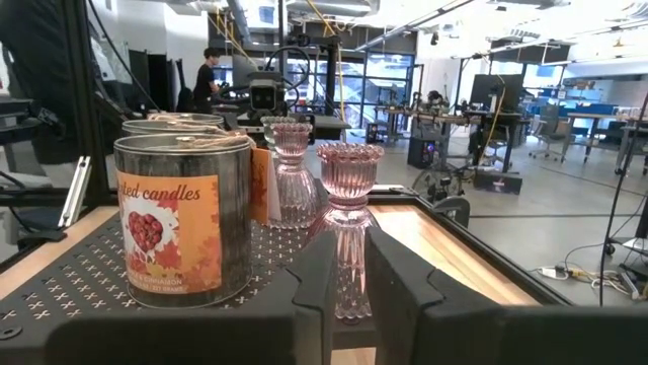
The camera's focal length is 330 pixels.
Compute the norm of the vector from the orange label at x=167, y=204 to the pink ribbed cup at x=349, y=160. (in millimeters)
It's about 102 millimeters.
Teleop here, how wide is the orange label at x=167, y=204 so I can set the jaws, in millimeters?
Something like 54 millimeters.
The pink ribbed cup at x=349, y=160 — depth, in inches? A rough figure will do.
The depth is 7 inches.
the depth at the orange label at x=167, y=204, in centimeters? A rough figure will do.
Depth: 18 centimeters.
